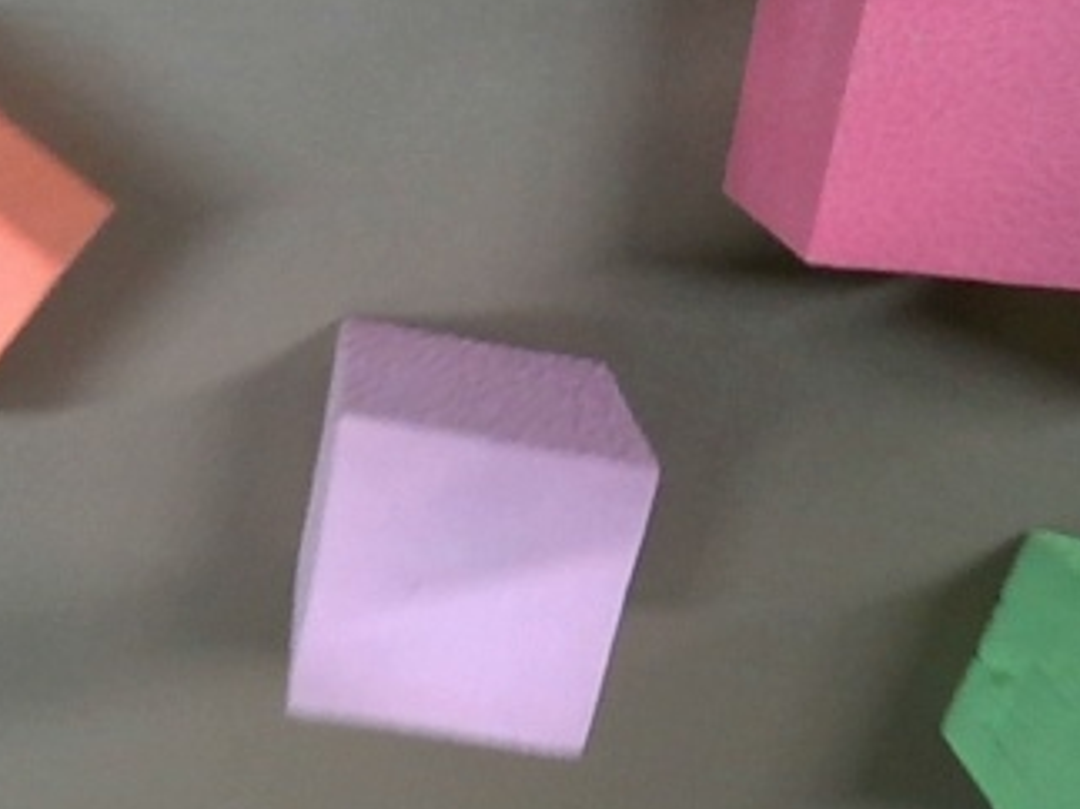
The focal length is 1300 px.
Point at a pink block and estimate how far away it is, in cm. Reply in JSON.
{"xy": [466, 536], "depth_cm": 23.5}
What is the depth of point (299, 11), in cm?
25.9
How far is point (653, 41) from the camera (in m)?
0.261
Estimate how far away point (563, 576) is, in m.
0.239
